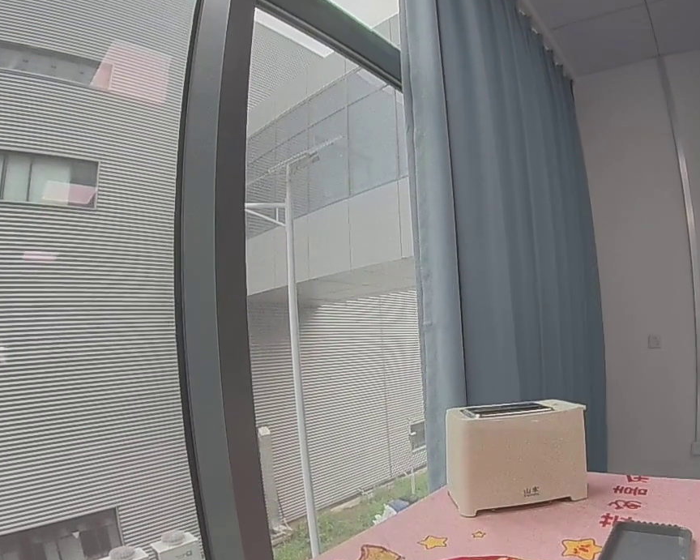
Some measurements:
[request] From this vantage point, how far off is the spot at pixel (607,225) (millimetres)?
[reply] Somewhere near 2540 mm.
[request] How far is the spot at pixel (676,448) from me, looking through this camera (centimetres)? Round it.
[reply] Around 206 cm.
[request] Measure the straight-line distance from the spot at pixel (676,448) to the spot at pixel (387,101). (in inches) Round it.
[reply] Around 104 in.
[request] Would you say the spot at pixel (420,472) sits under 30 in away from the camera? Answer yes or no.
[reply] No.
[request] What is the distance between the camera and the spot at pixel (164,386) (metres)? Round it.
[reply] 0.82 m or so.
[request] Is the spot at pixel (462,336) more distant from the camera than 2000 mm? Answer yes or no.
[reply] No.
